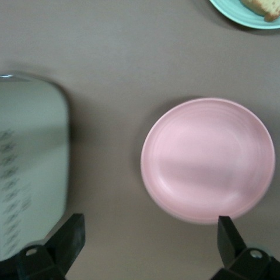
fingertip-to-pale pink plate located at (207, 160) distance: 213 millimeters.
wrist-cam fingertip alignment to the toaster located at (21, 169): Left by 146 millimeters, up by 26 millimeters.
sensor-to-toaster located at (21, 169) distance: 242 millimeters.
